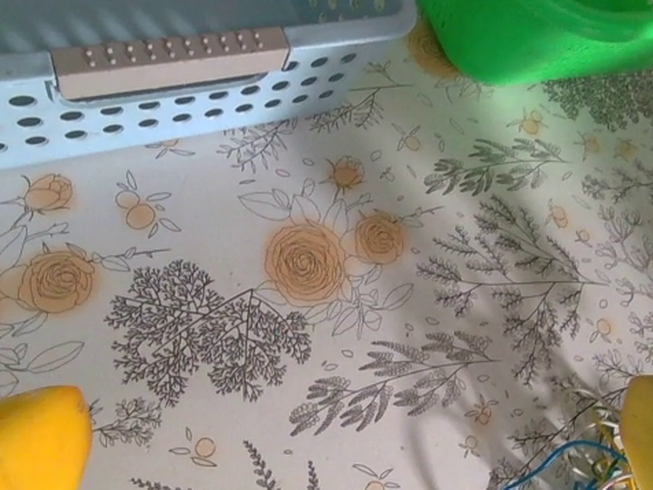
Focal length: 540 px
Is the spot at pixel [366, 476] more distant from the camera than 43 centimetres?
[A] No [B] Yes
[A] No
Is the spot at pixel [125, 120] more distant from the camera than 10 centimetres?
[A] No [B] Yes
[B] Yes
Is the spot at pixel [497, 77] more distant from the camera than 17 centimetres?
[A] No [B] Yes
[B] Yes
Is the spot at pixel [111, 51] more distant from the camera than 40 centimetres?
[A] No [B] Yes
[A] No
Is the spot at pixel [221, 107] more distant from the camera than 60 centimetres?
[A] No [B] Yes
[A] No
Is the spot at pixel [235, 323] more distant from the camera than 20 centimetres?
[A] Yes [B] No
[A] Yes
